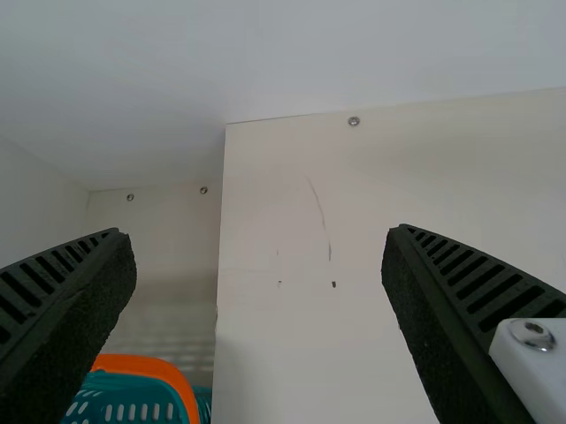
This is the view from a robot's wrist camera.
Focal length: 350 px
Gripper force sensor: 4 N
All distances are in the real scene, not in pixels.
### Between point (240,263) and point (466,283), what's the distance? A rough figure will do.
0.33 metres.

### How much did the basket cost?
Can't tell from a photo.

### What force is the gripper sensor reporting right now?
4 N

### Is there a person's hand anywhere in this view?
No, there's no hand to be seen.

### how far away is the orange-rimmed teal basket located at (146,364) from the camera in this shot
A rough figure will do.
0.32 metres.

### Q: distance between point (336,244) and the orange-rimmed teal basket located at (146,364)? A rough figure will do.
0.23 metres.

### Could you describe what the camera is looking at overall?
The view is mostly plain, pale panels with a few screw heads and some dark scuffs on them. Two dark, ribbed gripper fingers reach in from the left and right, and part of a teal container with an orange rim shows at the bottom left.

